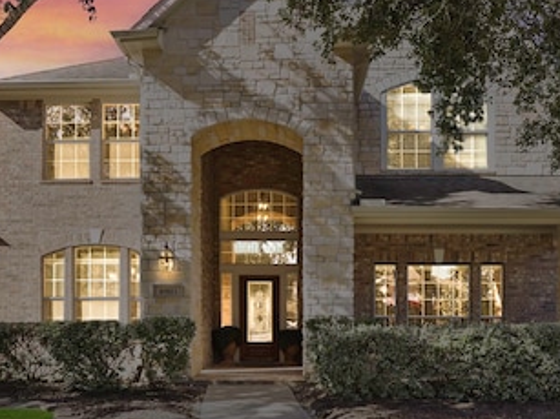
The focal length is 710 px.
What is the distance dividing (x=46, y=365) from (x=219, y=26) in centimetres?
738

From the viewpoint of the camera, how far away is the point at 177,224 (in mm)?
14108

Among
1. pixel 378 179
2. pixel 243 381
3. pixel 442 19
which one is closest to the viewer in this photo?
pixel 442 19

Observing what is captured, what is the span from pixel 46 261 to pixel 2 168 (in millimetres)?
2678

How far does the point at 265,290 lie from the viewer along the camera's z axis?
61.7 ft

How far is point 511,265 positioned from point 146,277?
9.08 metres

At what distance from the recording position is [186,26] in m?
14.5

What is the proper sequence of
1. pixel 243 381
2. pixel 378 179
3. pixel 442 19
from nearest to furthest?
pixel 442 19 < pixel 243 381 < pixel 378 179

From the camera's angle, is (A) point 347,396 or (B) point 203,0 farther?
(B) point 203,0

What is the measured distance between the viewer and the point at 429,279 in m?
17.7

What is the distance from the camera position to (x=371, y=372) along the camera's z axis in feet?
36.5

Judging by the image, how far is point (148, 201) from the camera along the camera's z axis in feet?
46.2

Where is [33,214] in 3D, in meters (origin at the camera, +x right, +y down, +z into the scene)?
(-6.33, 0.13, 18.31)

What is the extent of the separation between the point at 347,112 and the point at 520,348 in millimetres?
5736

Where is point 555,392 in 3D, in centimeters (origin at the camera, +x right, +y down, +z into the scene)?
(439, 293, 1123)

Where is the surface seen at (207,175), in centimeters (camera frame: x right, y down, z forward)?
(-173, -78, 1700)

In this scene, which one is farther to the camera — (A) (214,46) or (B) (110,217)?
(B) (110,217)

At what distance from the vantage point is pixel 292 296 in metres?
18.6

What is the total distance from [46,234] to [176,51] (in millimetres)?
6557

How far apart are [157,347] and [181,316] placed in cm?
133

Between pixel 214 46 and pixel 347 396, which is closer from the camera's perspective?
pixel 347 396

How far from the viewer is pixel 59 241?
1810 centimetres

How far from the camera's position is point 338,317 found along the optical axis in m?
13.2
